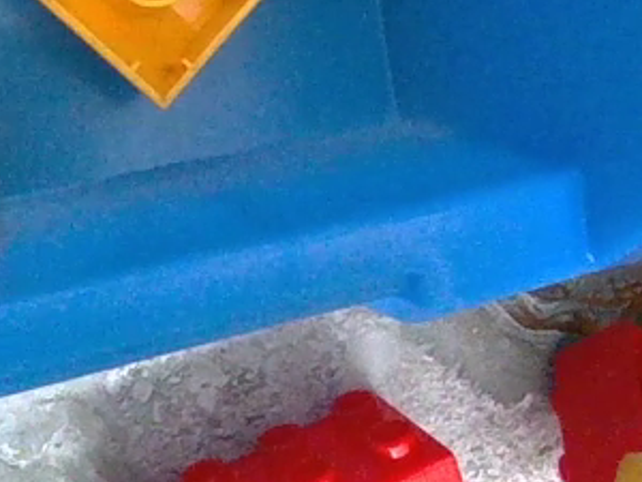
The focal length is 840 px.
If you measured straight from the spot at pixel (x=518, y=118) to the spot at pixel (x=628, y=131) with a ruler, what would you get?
22 millimetres.

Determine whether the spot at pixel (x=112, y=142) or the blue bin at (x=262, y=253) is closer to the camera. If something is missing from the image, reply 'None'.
The blue bin at (x=262, y=253).

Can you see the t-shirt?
No.

